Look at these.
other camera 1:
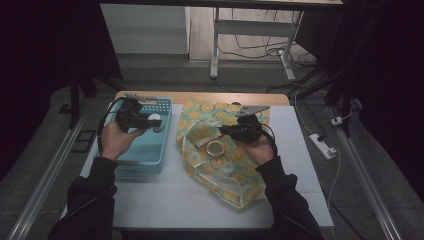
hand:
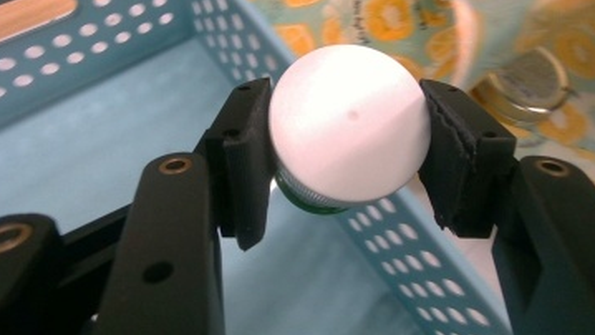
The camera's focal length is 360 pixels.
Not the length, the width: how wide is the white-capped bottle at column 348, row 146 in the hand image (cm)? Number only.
3.7
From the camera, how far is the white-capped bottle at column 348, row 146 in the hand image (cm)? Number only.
7.9
